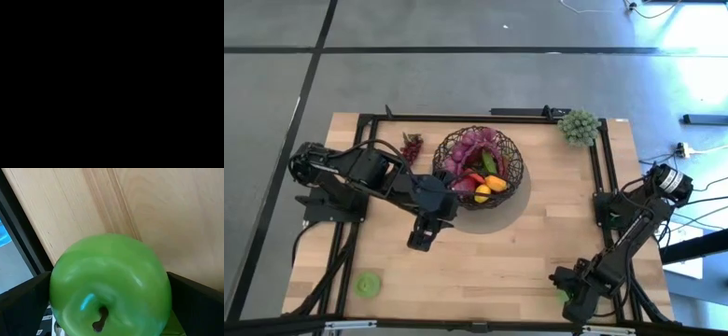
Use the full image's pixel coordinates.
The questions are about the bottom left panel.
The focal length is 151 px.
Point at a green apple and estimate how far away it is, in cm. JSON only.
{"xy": [107, 285], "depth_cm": 7.4}
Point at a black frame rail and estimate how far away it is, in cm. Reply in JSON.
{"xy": [16, 229], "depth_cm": 13.4}
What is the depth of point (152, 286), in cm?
7.3
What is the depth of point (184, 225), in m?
0.100
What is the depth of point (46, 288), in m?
0.094
